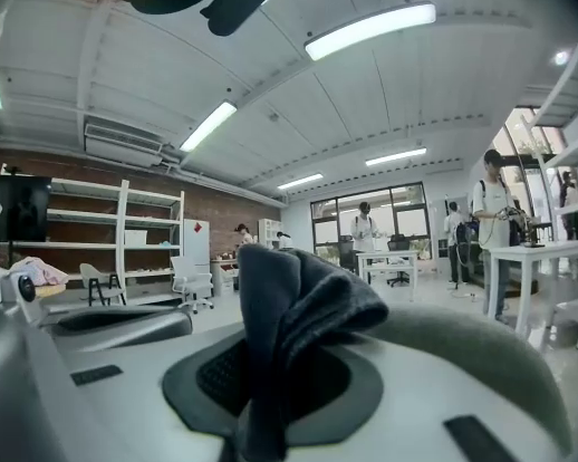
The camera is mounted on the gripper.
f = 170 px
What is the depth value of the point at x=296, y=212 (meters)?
Depth: 5.73 metres.
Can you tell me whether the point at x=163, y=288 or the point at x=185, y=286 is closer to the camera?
Closer: the point at x=185, y=286
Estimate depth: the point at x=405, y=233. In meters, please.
Close to 4.23 metres.
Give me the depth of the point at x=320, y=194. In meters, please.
Estimated at 5.35 metres.
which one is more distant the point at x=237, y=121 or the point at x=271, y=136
The farther one is the point at x=271, y=136.
